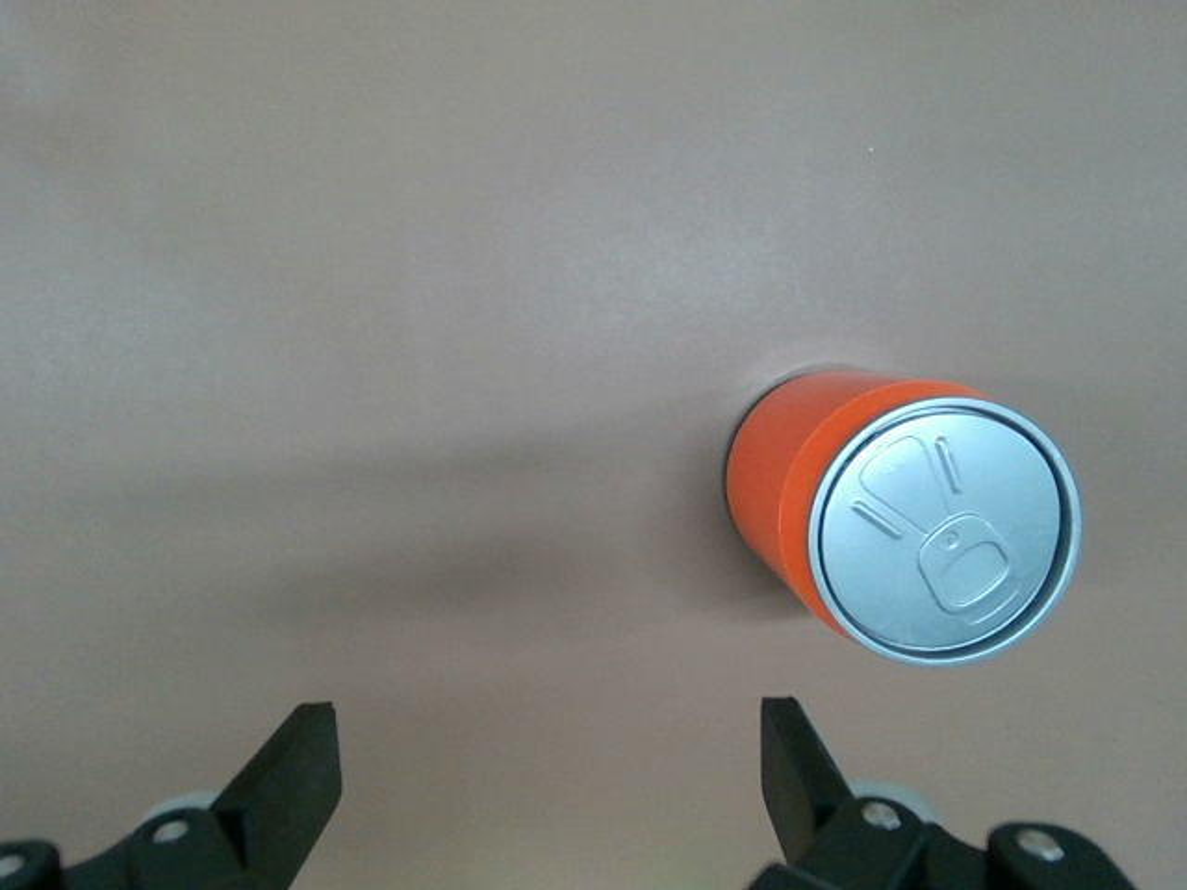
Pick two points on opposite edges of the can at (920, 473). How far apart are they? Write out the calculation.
Real span ≈ 16.2 cm
Opposite edges: (837, 629), (966, 388)
Span in pixels = √((966 − 837)² + (629 − 388)²) = 273 px
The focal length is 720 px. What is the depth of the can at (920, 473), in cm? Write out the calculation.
Depth = focal length × real span ÷ span in pixels = 720 × 16.2 ÷ 273 = 42.7 cm
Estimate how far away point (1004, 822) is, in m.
0.673
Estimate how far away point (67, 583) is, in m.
0.630
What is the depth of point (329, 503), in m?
0.624
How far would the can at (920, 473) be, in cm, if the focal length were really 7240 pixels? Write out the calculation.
Depth = focal length × real span ÷ span in pixels = 7240 × 16.2 ÷ 273 = 429.6 cm
